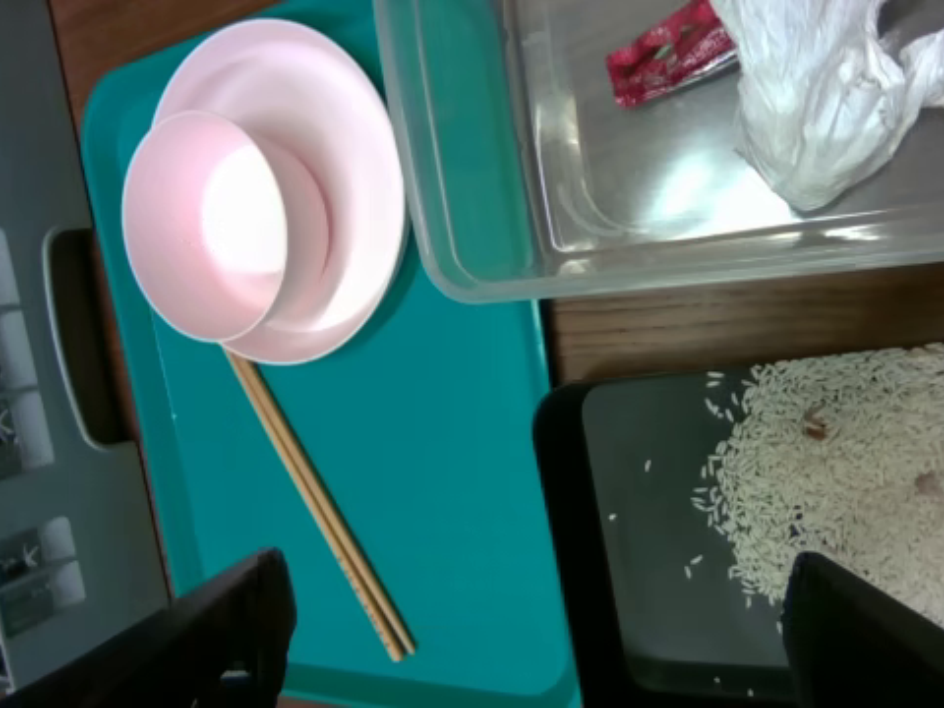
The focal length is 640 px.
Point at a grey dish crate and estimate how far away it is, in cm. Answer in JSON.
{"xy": [36, 557], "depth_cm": 40.0}
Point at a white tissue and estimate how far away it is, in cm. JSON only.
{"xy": [830, 99], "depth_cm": 21.5}
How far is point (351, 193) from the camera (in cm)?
35.2
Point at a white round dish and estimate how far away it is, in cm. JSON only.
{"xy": [268, 75], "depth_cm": 36.0}
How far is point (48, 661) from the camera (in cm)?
40.0
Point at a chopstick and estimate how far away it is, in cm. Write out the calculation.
Position in the image: (386, 620)
Edge pixels: (239, 356), (403, 652)
Size in the image = sqrt((403 - 239)**2 + (652 - 356)**2) = 338 px
Real size ~ 21.0 cm
Distance = focal length * real size / size in the image = 640 * 21.0 / 338 = 39.8 cm
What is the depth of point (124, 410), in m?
0.46
